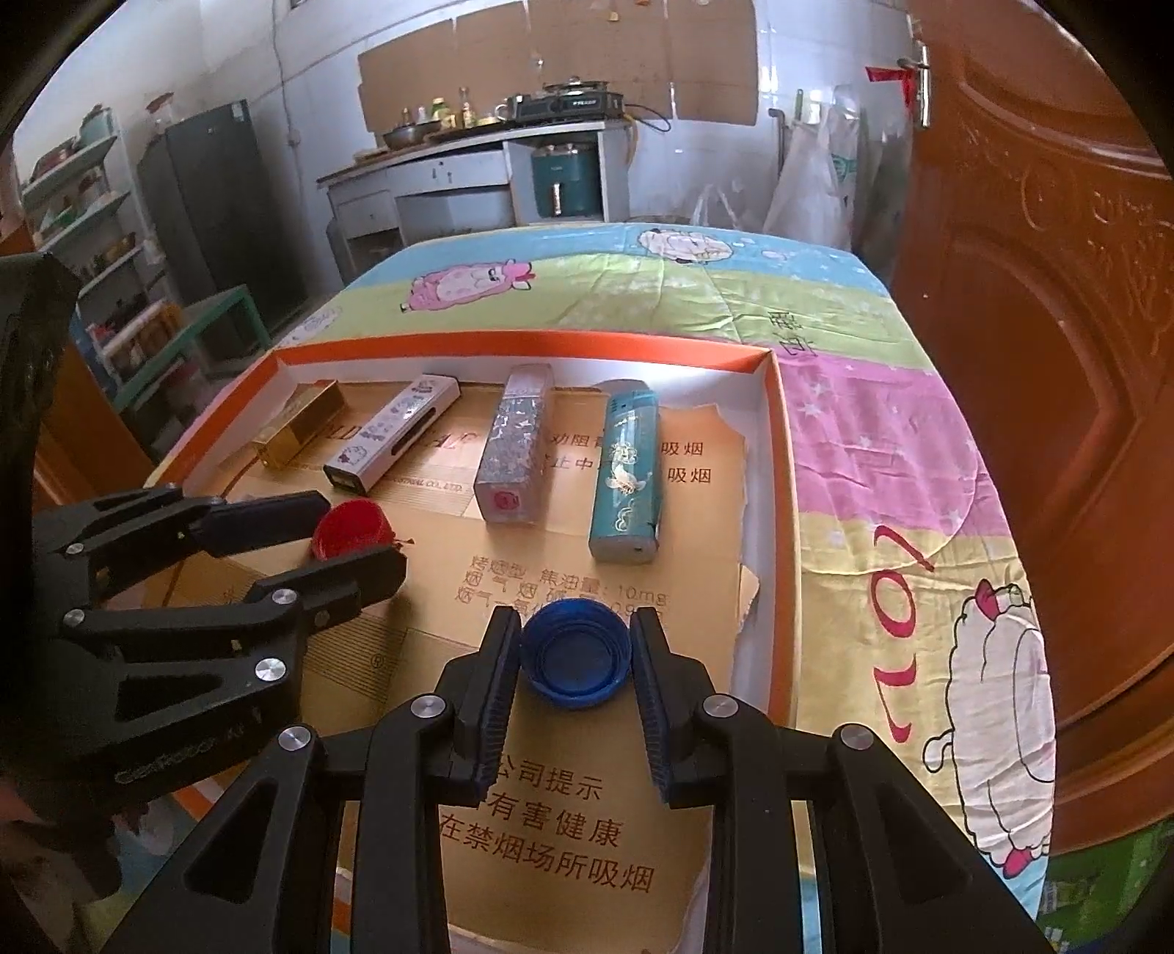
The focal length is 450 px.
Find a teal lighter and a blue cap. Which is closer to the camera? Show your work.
Teal lighter: pixel (625, 518), depth ≈ 14.6 cm
Blue cap: pixel (577, 647), depth ≈ 12.2 cm
Comparison: 12.2 < 14.6
Answer: blue cap
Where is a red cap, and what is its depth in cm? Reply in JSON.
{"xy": [356, 525], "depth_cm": 15.5}
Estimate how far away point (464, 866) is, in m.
0.091
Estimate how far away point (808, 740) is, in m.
0.070
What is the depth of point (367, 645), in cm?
13.6
